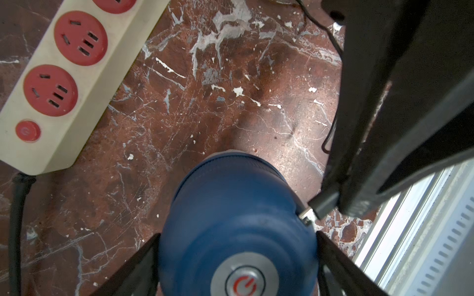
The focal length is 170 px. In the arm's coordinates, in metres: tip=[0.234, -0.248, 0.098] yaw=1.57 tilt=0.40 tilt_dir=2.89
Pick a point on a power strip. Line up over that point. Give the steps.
Power strip: pixel (45, 134)
Going straight down, the gripper lands at: (235, 241)
Gap right in the picture ≈ -0.146 m
Gap up in the picture ≈ 0.059 m
Picture right, in the arm's axes = (cos(yaw), sin(yaw)) = (cos(1.57), sin(1.57)) = (0.001, 1.000)
Picture up, in the arm's axes = (-sin(yaw), cos(yaw)) = (-1.000, 0.001)
Move = gap right × picture right + gap up × picture up = -0.146 × (0.001, 1.000) + 0.059 × (-1.000, 0.001) = (-0.059, -0.146) m
Target = tip + move = (0.234, -0.248) + (-0.059, -0.146) = (0.175, -0.394) m
Distance to move = √((-0.059)² + (-0.146)²) = 0.157 m
Lined up before the move (within 0.02 m)? 0.157 ≥ 0.02, so no
